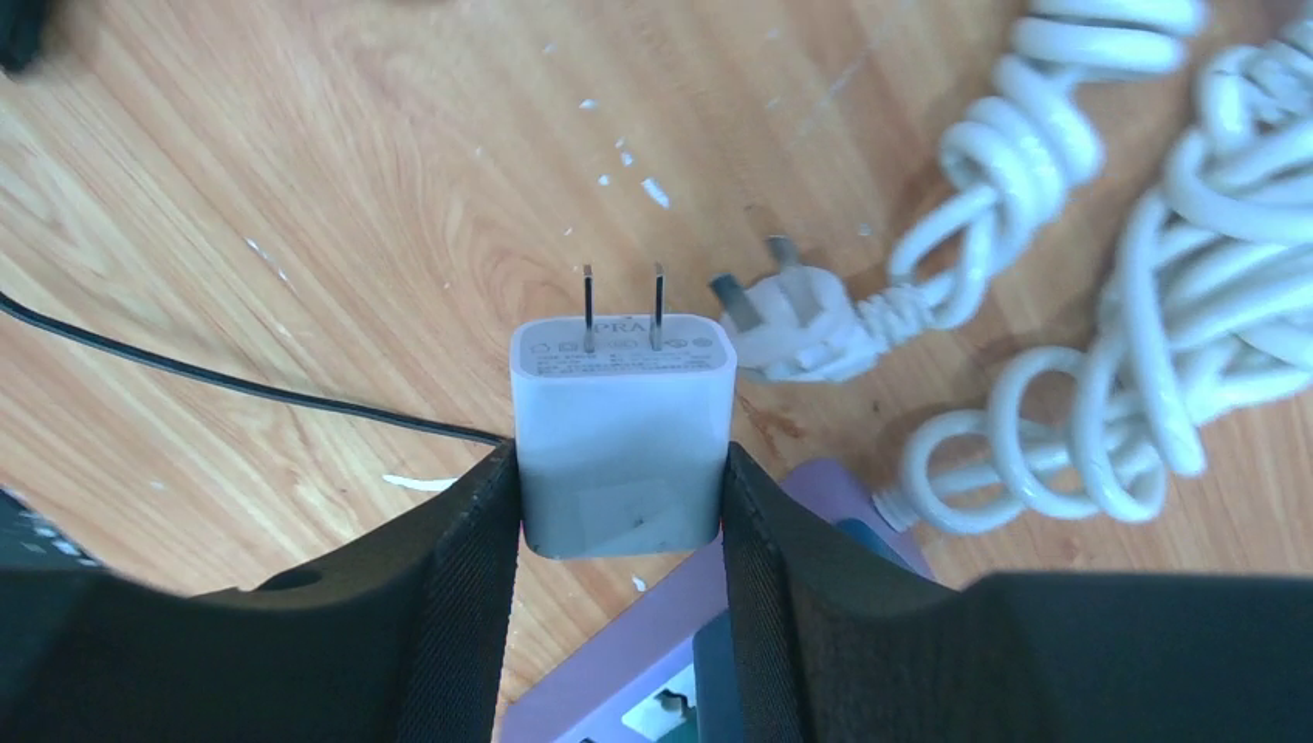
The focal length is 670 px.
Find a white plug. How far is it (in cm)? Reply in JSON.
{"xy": [620, 434], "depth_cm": 12.1}
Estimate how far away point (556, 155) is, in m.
0.162
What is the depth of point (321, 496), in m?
0.203
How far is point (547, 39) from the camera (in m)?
0.152
